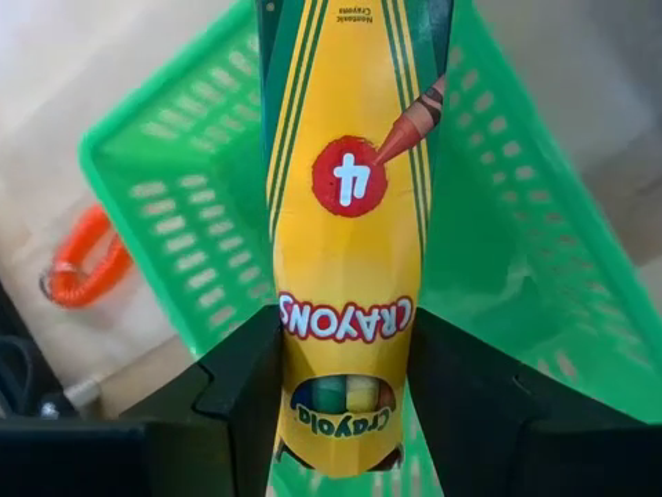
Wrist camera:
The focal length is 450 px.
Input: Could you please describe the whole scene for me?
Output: A dark gripper is holding a yellow and green Crayola crayon box, which appears upside down in the view. Behind it is a green plastic basket with slotted sides, resting on a pale surface. An orange-red coiled item lies to the left of the basket.
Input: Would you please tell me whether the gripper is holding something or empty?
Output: Holding something.
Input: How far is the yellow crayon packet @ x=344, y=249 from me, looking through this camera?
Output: 0.083 meters from the camera.
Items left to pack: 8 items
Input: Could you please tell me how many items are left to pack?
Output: There are 8 items left to pack.
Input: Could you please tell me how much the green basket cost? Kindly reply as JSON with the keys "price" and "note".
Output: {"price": null, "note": "The photo doesn't show what the basket cost, so I can't tell."}
